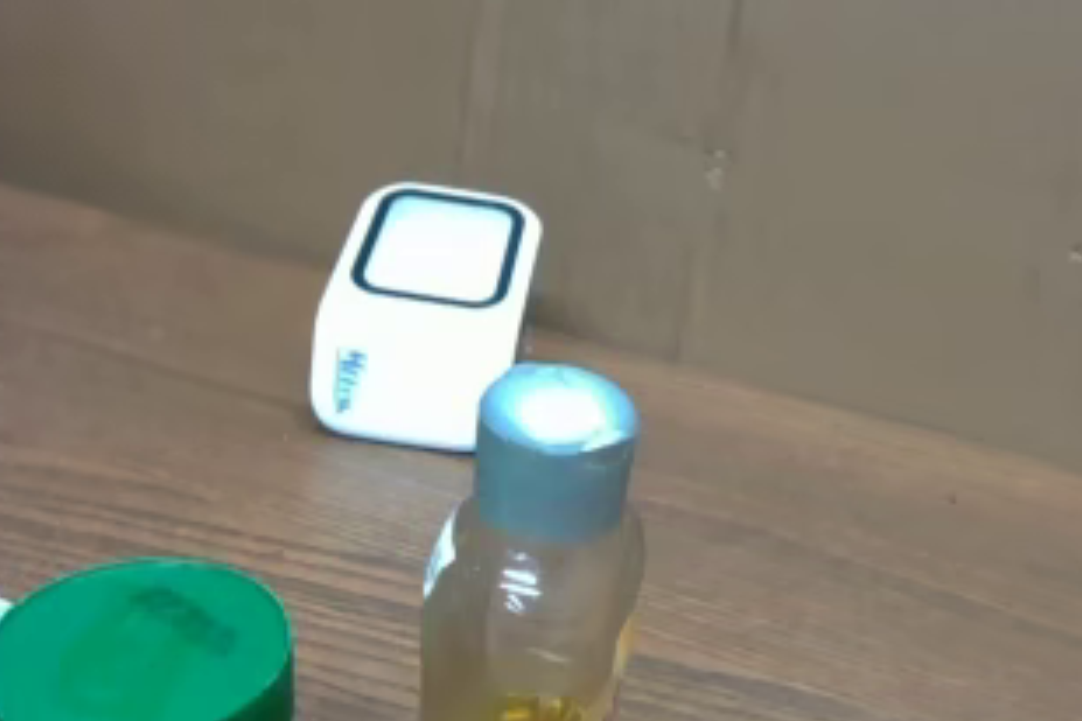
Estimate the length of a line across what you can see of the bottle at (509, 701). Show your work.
Physical size ≈ 3.9 cm
Edge pixels: (421, 689), (612, 717)
Size in the image = sqrt((612 - 421)^2 + (717 - 689)^2) = 193 px
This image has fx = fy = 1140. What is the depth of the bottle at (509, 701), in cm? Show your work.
Depth = focal length * physical size / size in the image = 1140 * 3.9 / 193 = 23.0 cm
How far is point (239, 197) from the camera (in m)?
0.717
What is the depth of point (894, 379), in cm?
62.8
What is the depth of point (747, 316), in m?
0.641
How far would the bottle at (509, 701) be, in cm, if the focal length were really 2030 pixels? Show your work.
Depth = focal length * physical size / size in the image = 2030 * 3.9 / 193 = 41.0 cm
